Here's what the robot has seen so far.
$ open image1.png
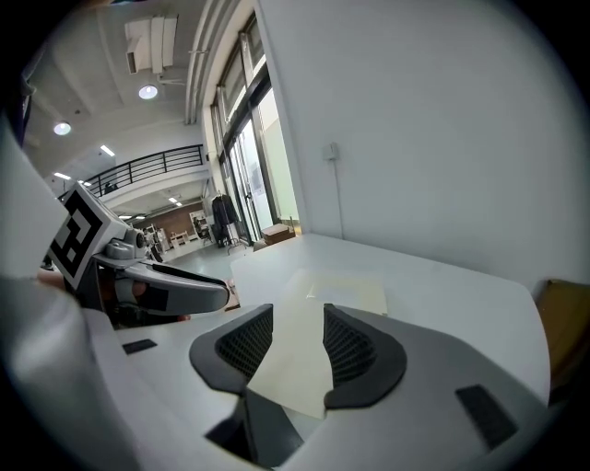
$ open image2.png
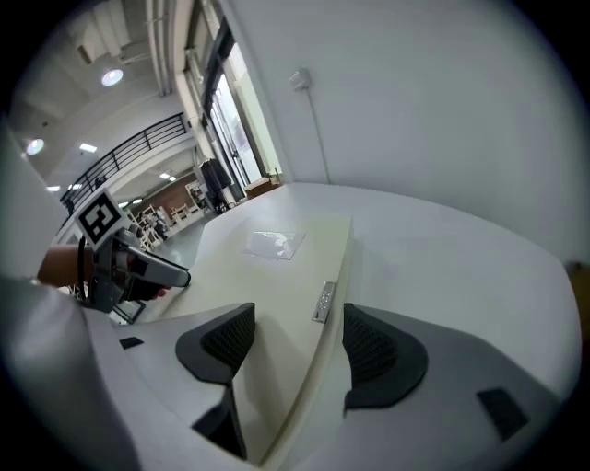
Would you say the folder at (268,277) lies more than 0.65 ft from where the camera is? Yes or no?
no
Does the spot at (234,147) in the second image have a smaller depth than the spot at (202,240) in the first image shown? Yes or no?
yes
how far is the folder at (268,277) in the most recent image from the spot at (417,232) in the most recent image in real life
0.9 ft
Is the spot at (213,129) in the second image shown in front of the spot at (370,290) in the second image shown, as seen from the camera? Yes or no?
no
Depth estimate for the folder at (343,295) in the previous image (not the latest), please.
1.0 ft
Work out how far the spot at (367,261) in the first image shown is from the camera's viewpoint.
1.7 ft
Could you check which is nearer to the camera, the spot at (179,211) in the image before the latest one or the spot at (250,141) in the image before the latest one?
the spot at (250,141) in the image before the latest one
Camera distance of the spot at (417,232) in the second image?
0.7 ft
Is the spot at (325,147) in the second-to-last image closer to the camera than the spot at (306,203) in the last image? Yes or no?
no
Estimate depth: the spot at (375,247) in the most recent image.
0.7 ft
